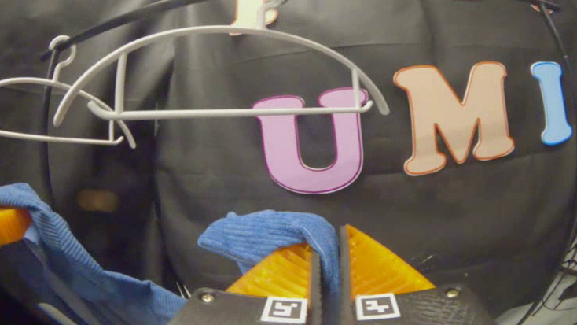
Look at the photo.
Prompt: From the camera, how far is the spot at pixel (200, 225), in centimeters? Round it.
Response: 66 centimeters

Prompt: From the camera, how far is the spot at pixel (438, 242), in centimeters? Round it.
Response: 53 centimeters

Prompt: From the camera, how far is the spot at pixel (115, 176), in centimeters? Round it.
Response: 53 centimeters

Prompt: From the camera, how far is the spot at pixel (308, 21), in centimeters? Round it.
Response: 59 centimeters

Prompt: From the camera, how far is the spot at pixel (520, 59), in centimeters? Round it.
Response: 43 centimeters

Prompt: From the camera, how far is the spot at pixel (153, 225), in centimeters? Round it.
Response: 64 centimeters

